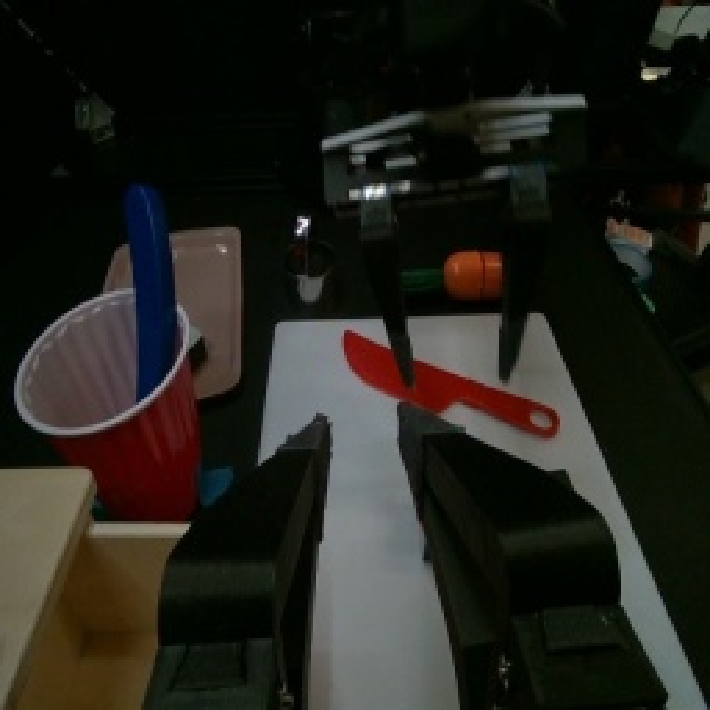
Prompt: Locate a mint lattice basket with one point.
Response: Can't see any mint lattice basket.

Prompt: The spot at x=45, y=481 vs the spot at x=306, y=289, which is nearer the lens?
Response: The spot at x=45, y=481.

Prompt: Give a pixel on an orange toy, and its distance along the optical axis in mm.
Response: x=478, y=273, 394 mm

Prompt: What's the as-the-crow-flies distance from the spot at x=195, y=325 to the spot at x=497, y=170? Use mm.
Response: About 295 mm.

